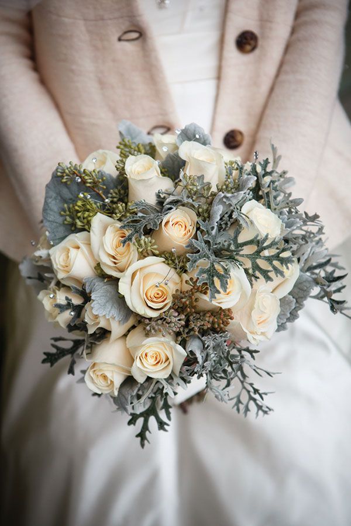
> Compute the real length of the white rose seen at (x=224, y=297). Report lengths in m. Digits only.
0.059
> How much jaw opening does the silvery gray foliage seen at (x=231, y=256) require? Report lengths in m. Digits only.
0.054
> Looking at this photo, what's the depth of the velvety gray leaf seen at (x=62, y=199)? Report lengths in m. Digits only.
0.529
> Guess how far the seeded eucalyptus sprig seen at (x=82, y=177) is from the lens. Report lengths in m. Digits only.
0.508
